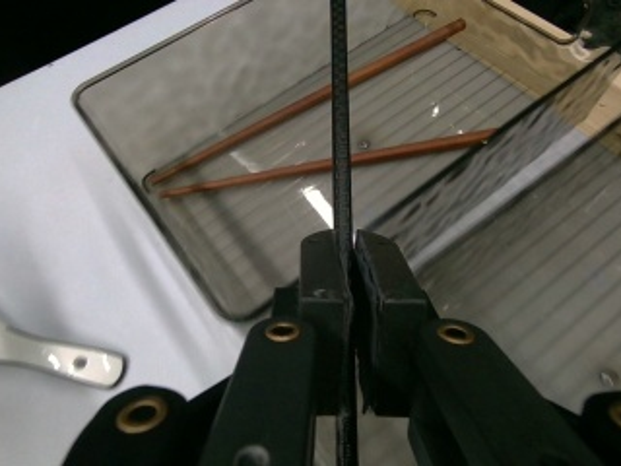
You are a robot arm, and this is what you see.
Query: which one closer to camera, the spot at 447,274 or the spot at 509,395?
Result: The spot at 509,395.
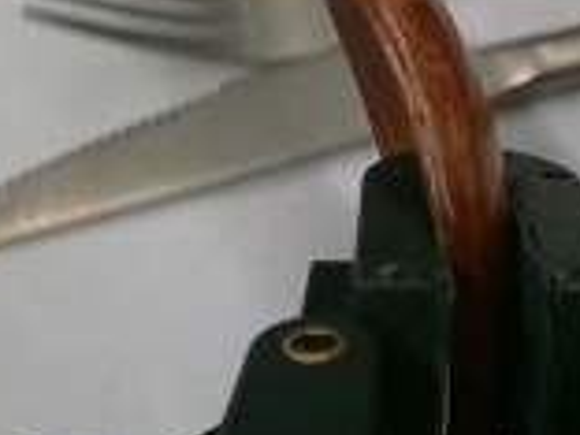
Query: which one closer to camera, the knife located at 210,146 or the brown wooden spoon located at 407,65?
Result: The brown wooden spoon.
